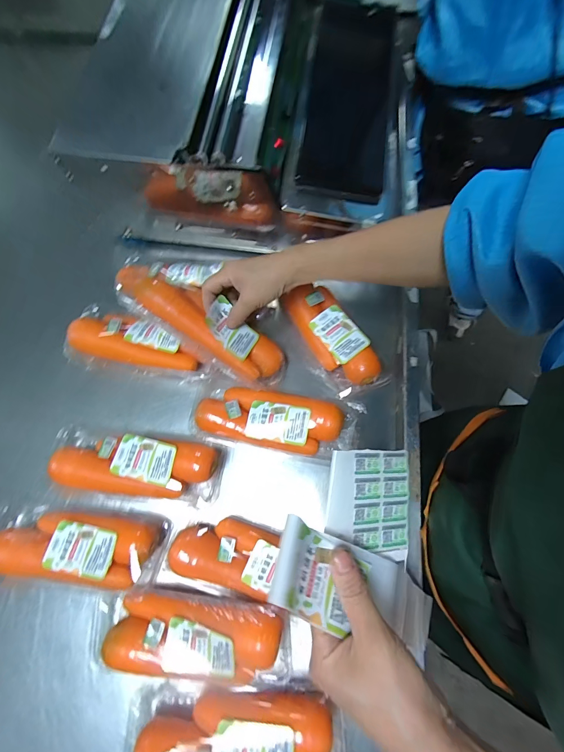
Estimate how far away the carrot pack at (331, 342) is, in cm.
50.5
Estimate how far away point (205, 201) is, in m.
0.527
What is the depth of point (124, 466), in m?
0.428
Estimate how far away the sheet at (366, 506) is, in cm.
28.2
